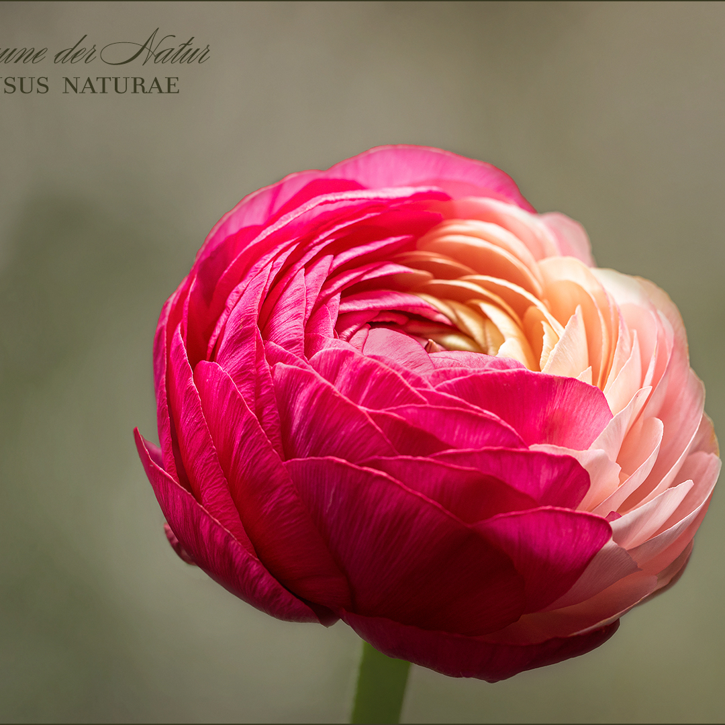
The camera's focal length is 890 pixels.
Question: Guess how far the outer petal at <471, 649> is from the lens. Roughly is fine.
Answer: 10 cm

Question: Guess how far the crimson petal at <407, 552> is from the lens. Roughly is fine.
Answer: 10 cm

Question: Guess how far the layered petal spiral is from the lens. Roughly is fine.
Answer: 10 cm

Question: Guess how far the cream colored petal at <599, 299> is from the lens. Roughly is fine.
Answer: 12 cm

